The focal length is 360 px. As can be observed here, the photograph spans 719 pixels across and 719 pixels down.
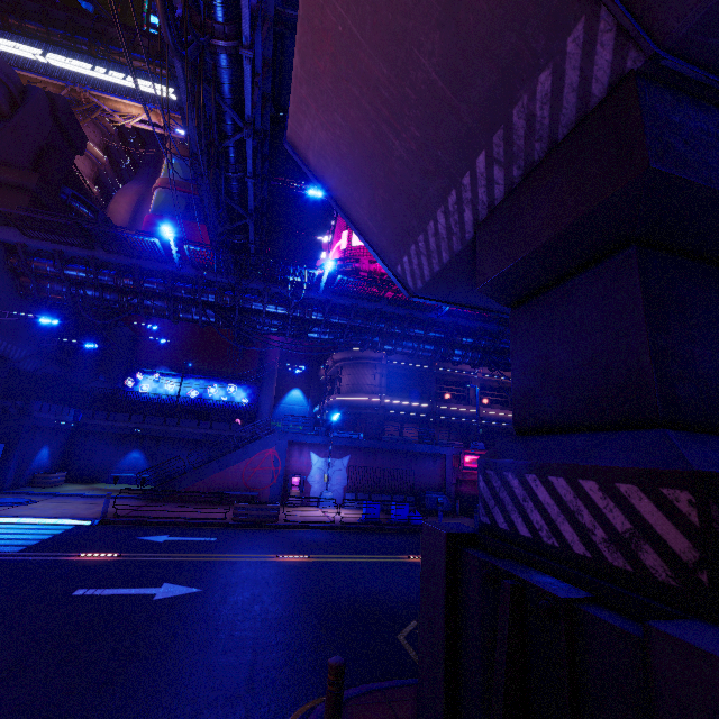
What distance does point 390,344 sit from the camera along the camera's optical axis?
2347 cm

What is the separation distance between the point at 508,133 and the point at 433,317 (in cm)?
1762

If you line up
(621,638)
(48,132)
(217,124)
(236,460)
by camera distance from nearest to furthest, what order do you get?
(621,638)
(217,124)
(236,460)
(48,132)

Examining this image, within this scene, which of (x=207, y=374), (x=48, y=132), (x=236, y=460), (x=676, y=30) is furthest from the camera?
(x=207, y=374)

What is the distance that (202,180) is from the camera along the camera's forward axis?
47.7 feet

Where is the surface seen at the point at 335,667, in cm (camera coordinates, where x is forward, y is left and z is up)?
(441, 30, -379)

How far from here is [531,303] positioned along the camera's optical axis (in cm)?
506

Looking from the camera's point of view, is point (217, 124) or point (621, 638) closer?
point (621, 638)

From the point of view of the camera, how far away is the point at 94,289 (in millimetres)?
19359

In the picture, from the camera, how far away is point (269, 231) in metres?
26.4

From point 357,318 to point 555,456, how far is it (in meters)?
18.6

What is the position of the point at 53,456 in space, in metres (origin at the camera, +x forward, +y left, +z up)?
(24.83, 21.14, -6.71)

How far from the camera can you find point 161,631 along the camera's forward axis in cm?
732

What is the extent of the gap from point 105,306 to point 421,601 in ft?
71.8

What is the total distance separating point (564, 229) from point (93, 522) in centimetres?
1972

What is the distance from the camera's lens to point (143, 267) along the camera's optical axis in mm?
18859

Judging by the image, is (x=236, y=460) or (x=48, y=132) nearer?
(x=236, y=460)

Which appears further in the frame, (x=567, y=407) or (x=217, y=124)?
(x=217, y=124)

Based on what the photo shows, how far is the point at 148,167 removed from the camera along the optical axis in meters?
51.3

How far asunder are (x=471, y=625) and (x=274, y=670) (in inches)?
169

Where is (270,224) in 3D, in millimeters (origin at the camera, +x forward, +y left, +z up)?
(25203, 6261, 9491)

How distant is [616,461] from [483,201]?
13.8 ft

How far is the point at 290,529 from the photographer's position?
17.5 meters
